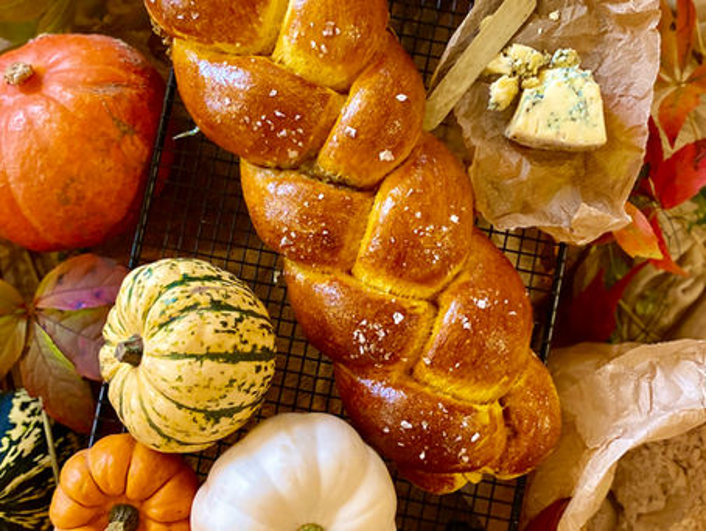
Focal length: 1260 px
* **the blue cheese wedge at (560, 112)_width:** 0.057 m.
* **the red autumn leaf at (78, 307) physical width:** 0.045 m.
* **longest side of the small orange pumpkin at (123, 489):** 0.080 m.
